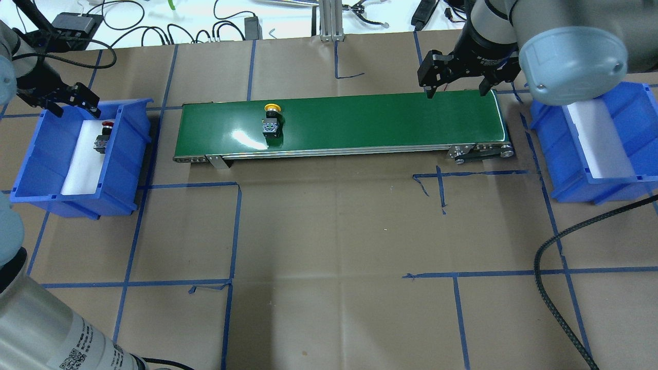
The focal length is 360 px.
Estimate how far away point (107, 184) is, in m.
0.767
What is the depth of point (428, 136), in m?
0.837
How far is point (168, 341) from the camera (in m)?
0.750
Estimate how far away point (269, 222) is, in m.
0.850
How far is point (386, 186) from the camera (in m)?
0.870
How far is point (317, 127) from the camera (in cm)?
87.1
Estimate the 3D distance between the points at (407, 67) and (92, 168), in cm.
87.4
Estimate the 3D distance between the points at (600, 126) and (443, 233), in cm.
47.2
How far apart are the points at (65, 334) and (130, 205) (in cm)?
54.0
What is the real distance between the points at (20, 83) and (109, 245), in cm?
38.2
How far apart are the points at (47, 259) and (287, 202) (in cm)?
57.4
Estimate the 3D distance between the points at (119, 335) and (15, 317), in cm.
50.7
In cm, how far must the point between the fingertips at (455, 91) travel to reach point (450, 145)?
23.4
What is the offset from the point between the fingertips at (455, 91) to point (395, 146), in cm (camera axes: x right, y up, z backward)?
-6.5, -7.2, -22.1
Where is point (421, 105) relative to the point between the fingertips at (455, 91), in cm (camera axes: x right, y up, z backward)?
0.5, 3.1, -25.2
